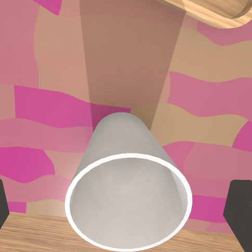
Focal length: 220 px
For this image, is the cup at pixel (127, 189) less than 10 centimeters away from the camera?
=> Nope.
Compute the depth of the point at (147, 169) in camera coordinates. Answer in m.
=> About 0.216 meters from the camera.
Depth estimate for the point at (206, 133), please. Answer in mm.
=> Looks like 244 millimeters.
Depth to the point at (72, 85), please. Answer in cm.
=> Its depth is about 21.2 centimeters.
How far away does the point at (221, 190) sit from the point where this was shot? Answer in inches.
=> Approximately 10.9 inches.
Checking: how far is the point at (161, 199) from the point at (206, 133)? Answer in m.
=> Around 0.100 meters, point to point.
